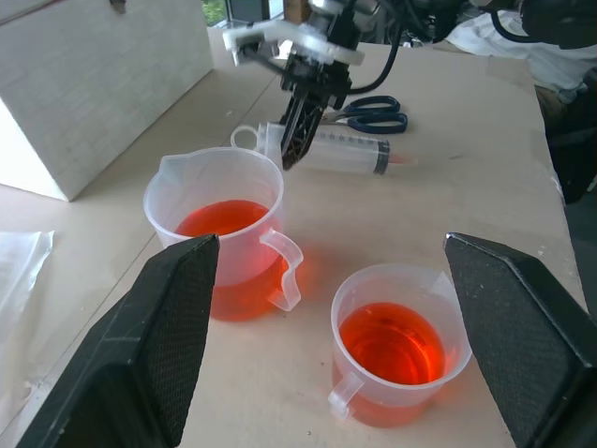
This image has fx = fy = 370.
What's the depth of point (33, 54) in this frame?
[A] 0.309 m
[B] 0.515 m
A
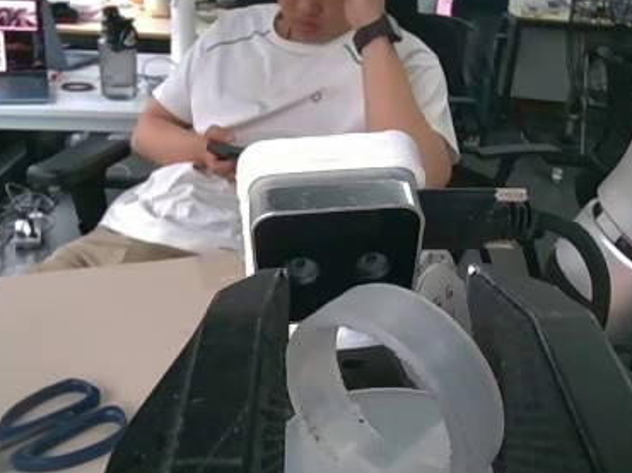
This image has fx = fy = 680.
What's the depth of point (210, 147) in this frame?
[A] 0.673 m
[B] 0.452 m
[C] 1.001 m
C
